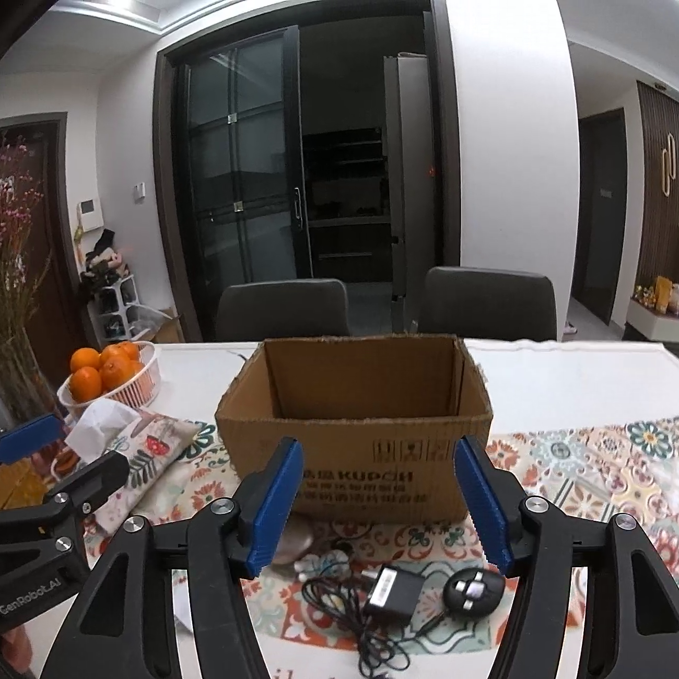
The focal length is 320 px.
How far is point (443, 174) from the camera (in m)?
1.249
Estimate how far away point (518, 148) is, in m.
1.095
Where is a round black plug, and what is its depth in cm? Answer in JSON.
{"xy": [473, 588], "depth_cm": 21.7}
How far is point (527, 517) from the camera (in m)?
0.065
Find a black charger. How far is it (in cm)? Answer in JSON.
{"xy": [394, 588], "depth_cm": 22.2}
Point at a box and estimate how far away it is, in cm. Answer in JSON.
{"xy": [354, 434], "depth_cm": 24.0}
